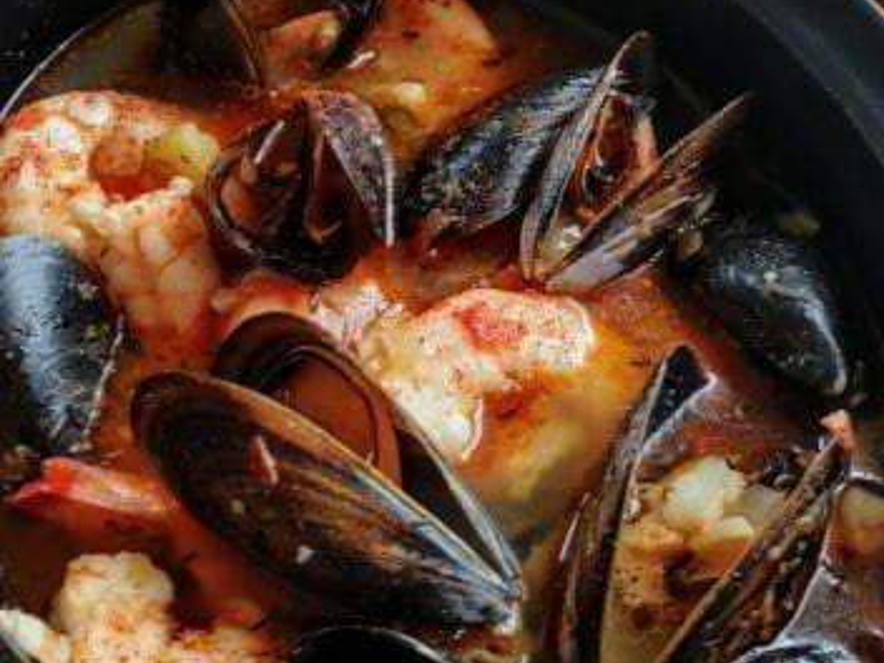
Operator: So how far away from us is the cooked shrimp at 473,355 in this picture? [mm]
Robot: 397 mm.
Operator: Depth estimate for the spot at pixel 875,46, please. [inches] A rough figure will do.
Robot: About 16 in.
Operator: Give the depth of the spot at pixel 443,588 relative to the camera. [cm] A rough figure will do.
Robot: Approximately 36 cm.
